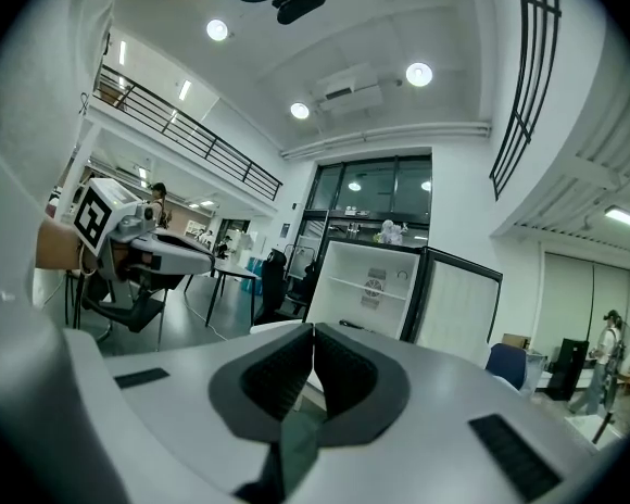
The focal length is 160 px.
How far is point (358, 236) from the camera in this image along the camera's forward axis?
3929 mm

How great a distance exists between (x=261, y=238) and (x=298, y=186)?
212.2 cm

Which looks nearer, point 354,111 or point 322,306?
point 322,306

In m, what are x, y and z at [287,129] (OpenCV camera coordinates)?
(-0.918, -4.029, 4.582)

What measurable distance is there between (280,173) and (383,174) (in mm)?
3558

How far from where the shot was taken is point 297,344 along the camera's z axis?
90 millimetres

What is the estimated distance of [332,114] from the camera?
3738 mm

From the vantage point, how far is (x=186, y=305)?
6.482 feet

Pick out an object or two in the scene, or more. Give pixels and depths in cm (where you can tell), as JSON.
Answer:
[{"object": "open fridge", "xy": [389, 261]}, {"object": "shelf", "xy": [361, 287], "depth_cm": 78.2}, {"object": "dark bottle", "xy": [354, 324]}]

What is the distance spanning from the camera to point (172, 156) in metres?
2.857

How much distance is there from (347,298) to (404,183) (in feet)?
12.854

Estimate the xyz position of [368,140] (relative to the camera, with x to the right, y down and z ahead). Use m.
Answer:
(1.485, -3.054, 3.838)

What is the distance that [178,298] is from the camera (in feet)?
6.839

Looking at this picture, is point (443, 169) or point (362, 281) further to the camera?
point (443, 169)

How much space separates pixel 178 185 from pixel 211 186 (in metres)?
1.395

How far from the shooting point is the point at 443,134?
9.080 ft

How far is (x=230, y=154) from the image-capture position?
3.869 metres

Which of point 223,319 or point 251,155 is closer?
point 223,319
